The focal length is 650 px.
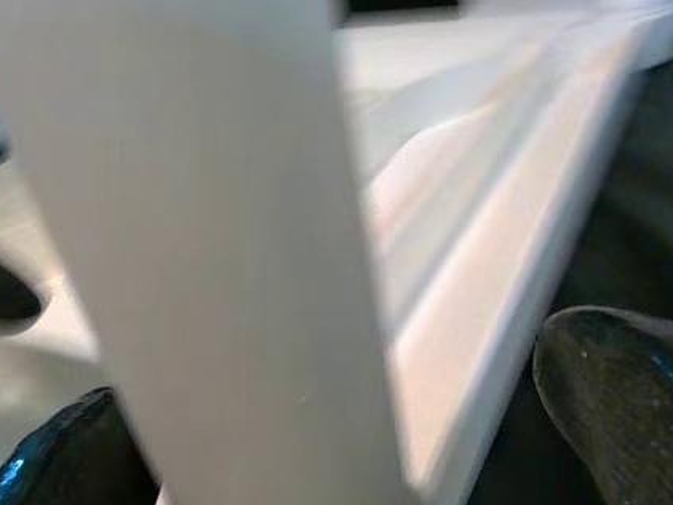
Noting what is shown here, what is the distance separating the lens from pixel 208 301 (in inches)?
2.48

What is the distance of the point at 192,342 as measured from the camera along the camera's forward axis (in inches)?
2.57

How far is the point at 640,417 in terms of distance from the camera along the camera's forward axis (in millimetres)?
76

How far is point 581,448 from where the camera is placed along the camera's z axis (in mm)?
90

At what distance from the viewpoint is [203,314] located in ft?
0.209

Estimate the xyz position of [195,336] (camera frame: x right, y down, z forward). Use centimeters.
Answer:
(-1.4, 0.9, 6.5)

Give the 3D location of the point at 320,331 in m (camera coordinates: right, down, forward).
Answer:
(-0.002, 0.008, 0.068)

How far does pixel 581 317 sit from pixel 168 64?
67 millimetres

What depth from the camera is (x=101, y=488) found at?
0.068m

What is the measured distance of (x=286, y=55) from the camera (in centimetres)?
6.0

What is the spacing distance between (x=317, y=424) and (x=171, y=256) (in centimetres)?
2.5

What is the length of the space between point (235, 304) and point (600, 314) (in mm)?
55

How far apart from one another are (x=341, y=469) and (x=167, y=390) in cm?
2.3

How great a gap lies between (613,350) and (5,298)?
143mm

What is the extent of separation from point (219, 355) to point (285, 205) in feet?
0.056

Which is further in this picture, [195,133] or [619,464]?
[619,464]

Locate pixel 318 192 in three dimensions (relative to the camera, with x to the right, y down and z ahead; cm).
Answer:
(-0.2, -0.6, 6.3)

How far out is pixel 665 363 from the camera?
0.075 meters

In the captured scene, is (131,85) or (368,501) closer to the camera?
(131,85)

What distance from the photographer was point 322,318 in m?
0.068
